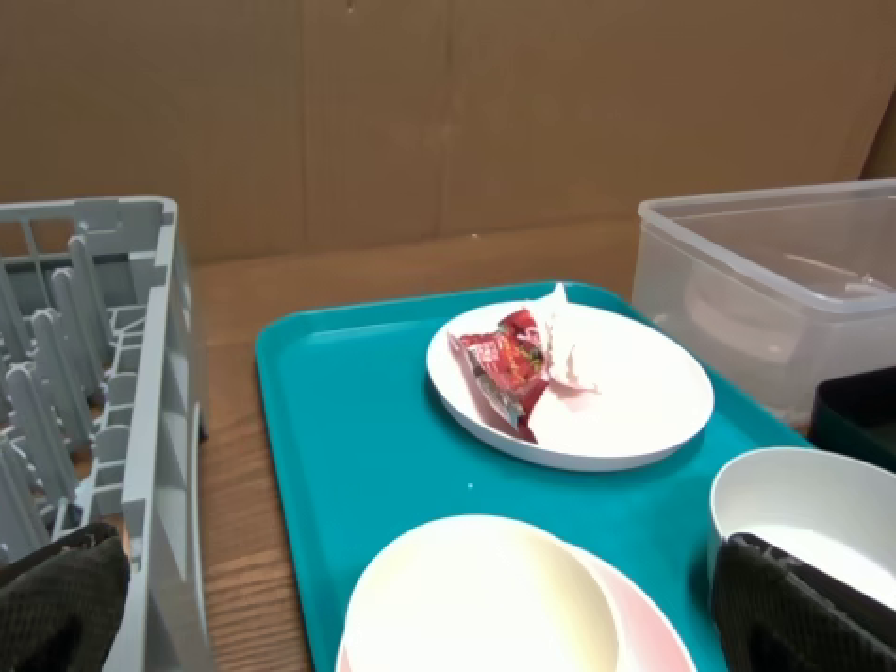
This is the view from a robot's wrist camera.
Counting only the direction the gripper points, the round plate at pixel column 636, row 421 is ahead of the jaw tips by 0.25 m.
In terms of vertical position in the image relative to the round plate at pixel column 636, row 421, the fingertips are further down.
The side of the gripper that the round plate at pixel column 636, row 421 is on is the right.
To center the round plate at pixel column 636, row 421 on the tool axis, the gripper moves 0.13 m right and 0.14 m down.
